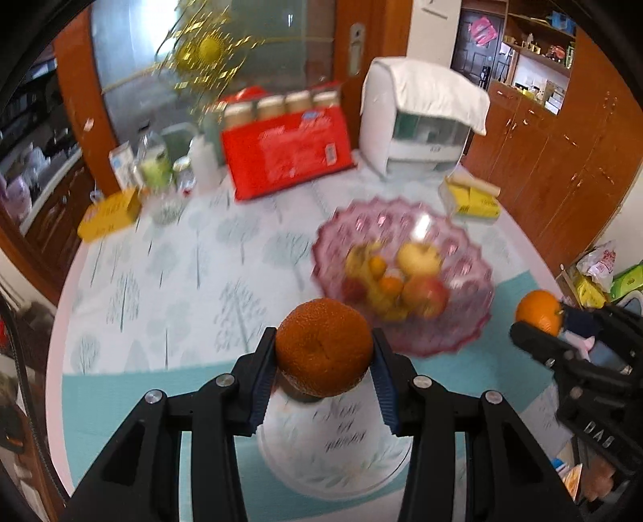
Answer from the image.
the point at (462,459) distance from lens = 218 mm.
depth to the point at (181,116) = 466 mm.
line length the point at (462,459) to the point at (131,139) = 948 mm.
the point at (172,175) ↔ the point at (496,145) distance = 2234 mm.
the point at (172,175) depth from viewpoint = 489 mm.
